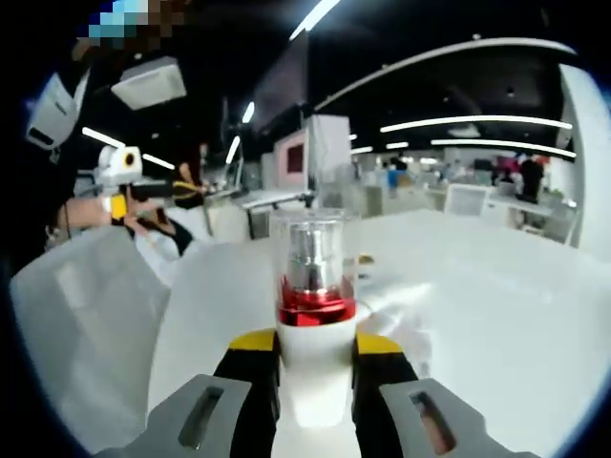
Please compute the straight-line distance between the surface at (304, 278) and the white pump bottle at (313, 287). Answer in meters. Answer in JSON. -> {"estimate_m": 0.006}
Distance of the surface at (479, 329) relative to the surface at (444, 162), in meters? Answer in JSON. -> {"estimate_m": 4.617}
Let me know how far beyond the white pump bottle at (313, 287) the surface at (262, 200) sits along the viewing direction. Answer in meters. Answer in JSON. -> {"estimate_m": 0.591}
